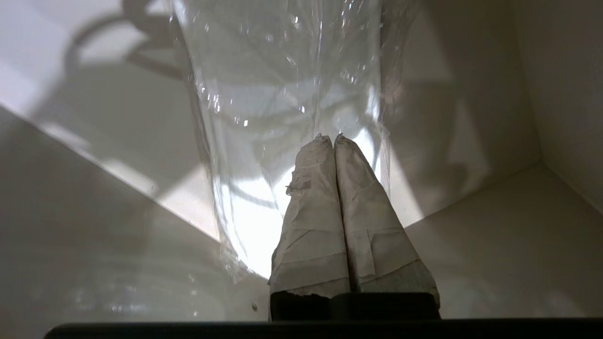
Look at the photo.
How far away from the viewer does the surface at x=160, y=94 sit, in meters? Approximately 0.226 meters.
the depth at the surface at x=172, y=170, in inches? Looks like 10.2 inches.
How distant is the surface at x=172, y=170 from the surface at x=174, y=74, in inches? Straight line: 3.3 inches.
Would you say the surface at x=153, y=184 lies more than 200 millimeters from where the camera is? Yes
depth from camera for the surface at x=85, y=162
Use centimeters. The camera is 23.1 centimeters from the surface at x=85, y=162.
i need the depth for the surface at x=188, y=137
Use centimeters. Close to 24.4 centimeters.
